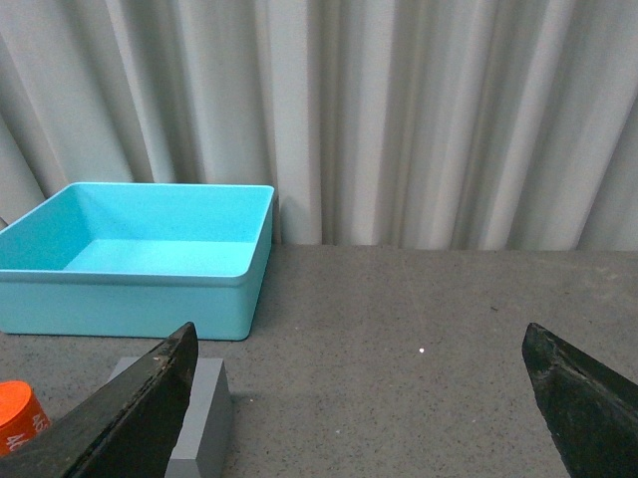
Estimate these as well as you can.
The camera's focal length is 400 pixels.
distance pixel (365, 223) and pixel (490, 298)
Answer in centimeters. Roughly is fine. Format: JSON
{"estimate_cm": 22}
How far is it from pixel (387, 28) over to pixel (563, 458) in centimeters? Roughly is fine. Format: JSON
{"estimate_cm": 53}
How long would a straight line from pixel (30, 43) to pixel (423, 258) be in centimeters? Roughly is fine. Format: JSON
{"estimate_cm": 61}
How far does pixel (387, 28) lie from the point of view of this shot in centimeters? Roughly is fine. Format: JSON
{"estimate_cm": 50}
